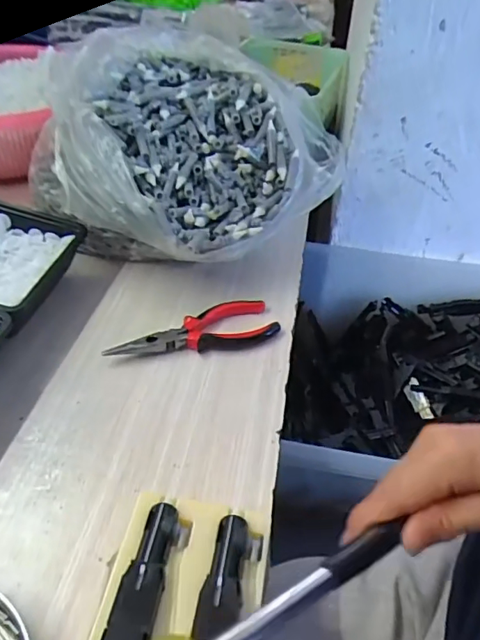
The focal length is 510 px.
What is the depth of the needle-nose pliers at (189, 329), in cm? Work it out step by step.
Opposite edges: (102, 351), (280, 330)
Real span across the line of sight ≈ 16.5 cm
Span in pixels = sqrt((280 - 102)^2 + (351 - 330)^2) = 179 px
Distance from the camera = focal length * real span / span in pixels = 510 * 16.5 / 179 = 47.0 cm
